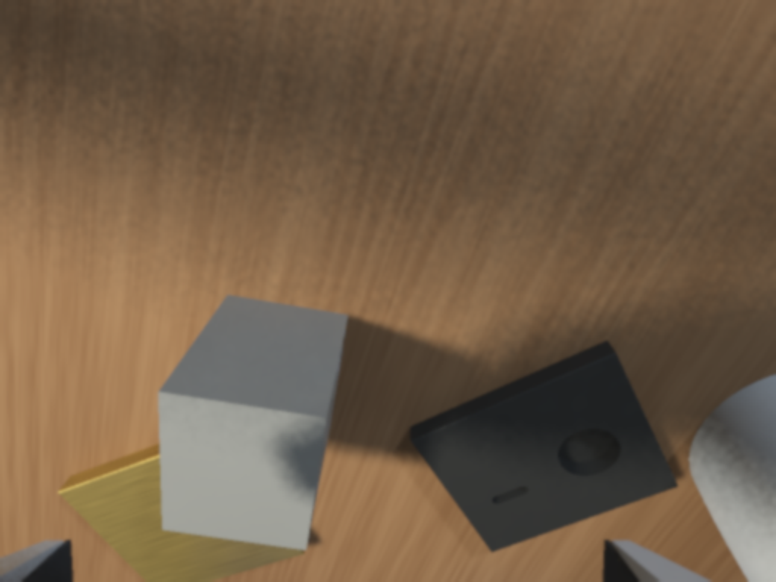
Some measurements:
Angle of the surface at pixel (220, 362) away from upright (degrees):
0
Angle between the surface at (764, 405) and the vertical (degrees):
6
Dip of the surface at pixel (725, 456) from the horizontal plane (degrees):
85
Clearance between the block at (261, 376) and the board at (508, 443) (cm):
3.3
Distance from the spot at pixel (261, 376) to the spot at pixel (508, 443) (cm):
10.9
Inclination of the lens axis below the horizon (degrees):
64
